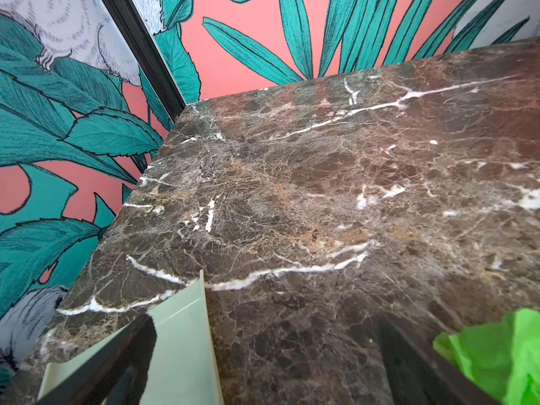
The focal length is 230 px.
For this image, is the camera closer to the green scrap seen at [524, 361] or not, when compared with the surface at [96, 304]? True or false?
True.
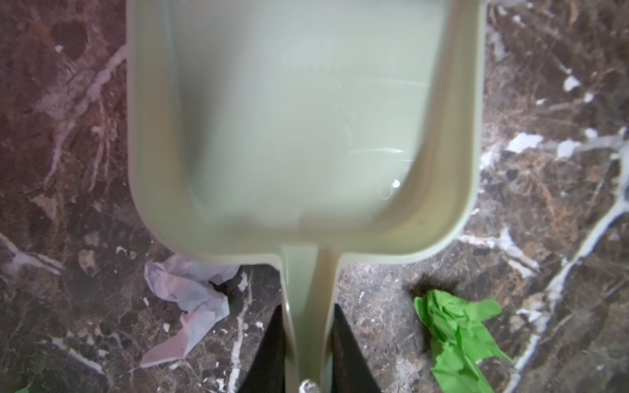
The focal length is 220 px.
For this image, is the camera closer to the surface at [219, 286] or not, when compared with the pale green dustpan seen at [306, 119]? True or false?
False.
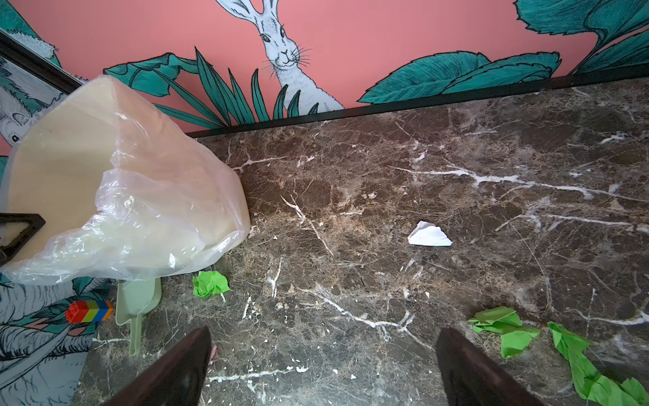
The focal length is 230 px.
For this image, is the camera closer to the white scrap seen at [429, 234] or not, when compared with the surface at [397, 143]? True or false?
True.
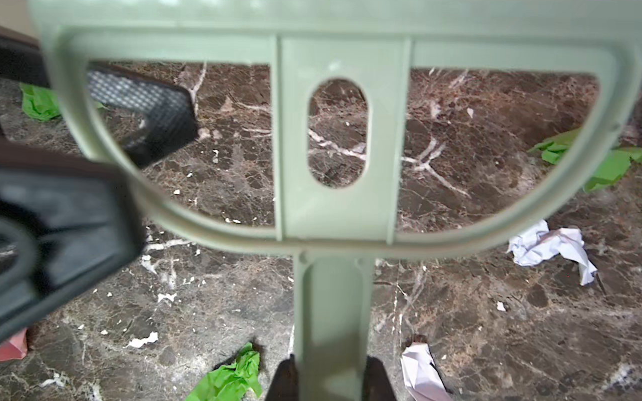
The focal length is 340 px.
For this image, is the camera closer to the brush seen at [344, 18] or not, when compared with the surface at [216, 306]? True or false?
True.
